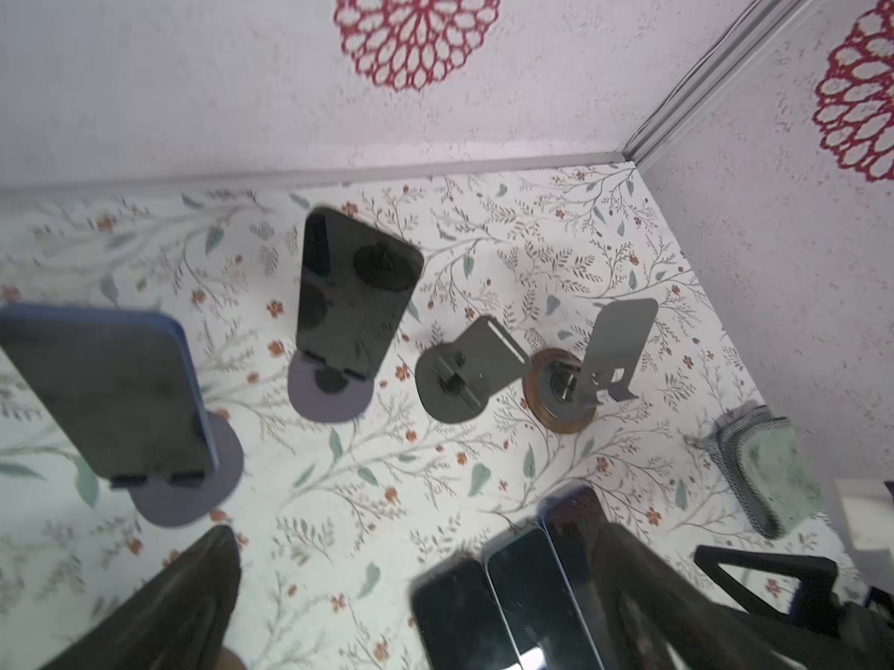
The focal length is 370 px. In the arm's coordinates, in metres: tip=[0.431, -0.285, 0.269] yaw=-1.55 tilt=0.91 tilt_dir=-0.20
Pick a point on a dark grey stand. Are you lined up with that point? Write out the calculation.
Dark grey stand: at (172, 506)
Where the gripper would land if it went straight down: (349, 516)
Offset right in the image ~ -0.135 m
Offset up in the image ~ 0.009 m
Image right, in the arm's axes = (cos(yaw), sin(yaw)) = (cos(-1.55), sin(-1.55)) = (0.021, -1.000)
Image up, in the arm's axes = (-sin(yaw), cos(yaw)) = (1.000, 0.021)
Move = offset right * image right + offset up * image up = -0.135 * (0.021, -1.000) + 0.009 * (1.000, 0.021) = (0.006, 0.135) m
Target = tip + move = (0.431, -0.285) + (0.006, 0.135) = (0.437, -0.150) m
Distance to move = sqrt(0.006**2 + 0.135**2) = 0.135 m
Lined up (within 0.02 m)? 0.135 >= 0.02, so no
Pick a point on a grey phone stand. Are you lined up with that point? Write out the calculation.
Grey phone stand: at (466, 368)
Where the gripper would land if it went straight down: (349, 516)
Offset right in the image ~ 0.092 m
Offset up in the image ~ 0.114 m
Image right, in the arm's axes = (cos(yaw), sin(yaw)) = (cos(-1.55), sin(-1.55)) = (0.021, -1.000)
Image up, in the arm's axes = (-sin(yaw), cos(yaw)) = (1.000, 0.021)
Move = offset right * image right + offset up * image up = 0.092 * (0.021, -1.000) + 0.114 * (1.000, 0.021) = (0.116, -0.090) m
Target = tip + move = (0.431, -0.285) + (0.116, -0.090) = (0.547, -0.375) m
Distance to move = sqrt(0.116**2 + (-0.090)**2) = 0.147 m
Lined up (within 0.02 m)? 0.147 >= 0.02, so no
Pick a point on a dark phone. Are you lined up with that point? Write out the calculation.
Dark phone: at (552, 640)
Where the gripper would land if it went straight down: (349, 516)
Offset right in the image ~ 0.180 m
Offset up in the image ~ -0.095 m
Image right, in the arm's axes = (cos(yaw), sin(yaw)) = (cos(-1.55), sin(-1.55)) = (0.021, -1.000)
Image up, in the arm's axes = (-sin(yaw), cos(yaw)) = (1.000, 0.021)
Move = offset right * image right + offset up * image up = 0.180 * (0.021, -1.000) + (-0.095) * (1.000, 0.021) = (-0.091, -0.182) m
Target = tip + move = (0.431, -0.285) + (-0.091, -0.182) = (0.340, -0.467) m
Distance to move = sqrt((-0.091)**2 + (-0.182)**2) = 0.203 m
Lined up (within 0.02 m)? 0.203 >= 0.02, so no
